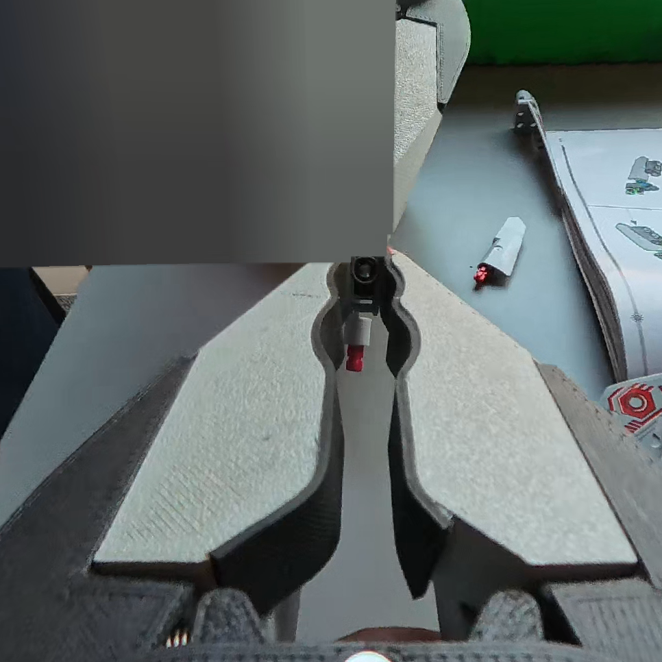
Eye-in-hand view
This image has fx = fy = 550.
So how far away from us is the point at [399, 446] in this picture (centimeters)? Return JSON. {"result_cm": 8.1}
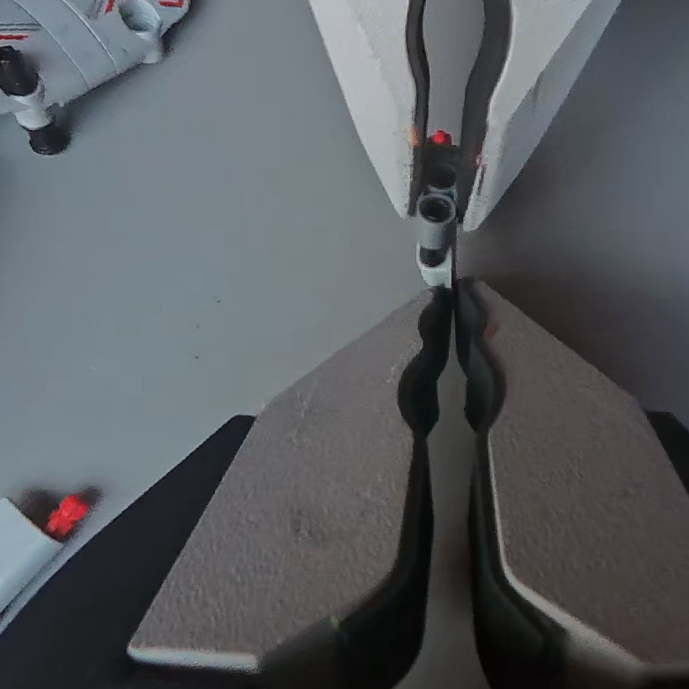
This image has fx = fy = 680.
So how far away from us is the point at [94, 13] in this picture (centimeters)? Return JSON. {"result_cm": 16.4}
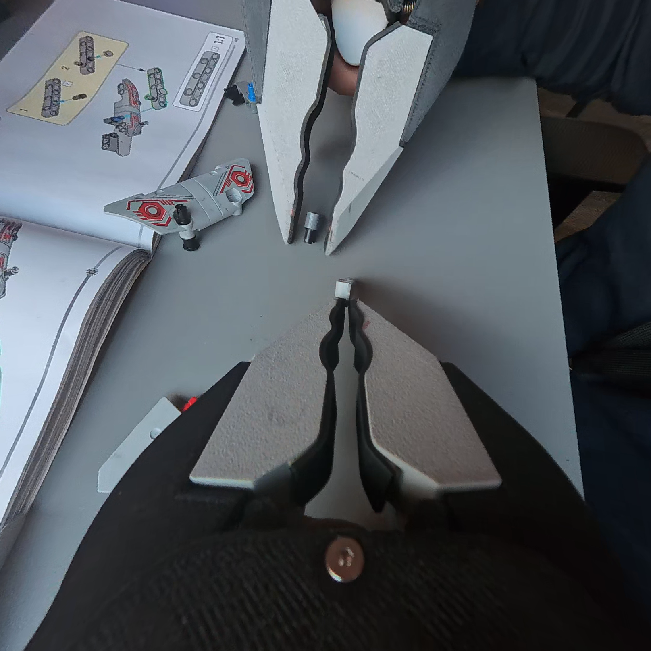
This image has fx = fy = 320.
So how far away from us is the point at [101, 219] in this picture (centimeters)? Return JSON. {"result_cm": 17.4}
